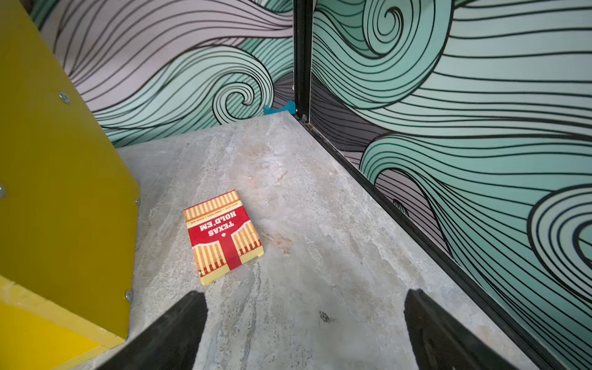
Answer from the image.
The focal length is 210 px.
**Would point <460, 78> be farther from the viewpoint than point <451, 258>?**
No.

**Q: distance between point <261, 214> and point <460, 78> (cm)? Round it.**
27 cm.

**How much distance lies between point <451, 258> and point <340, 322>, point to point (cm)? Round it.**
21 cm.

**Find the real distance, not the image one, between point <406, 113> and point <403, 297>. In cm, please. Round it.**
22 cm.

**Give me the range from the camera to point <321, 50>. In cm, please. Round it.**
42 cm.

**How far from the camera would you say point <340, 322> is (cm)? Round it.**
19 cm.

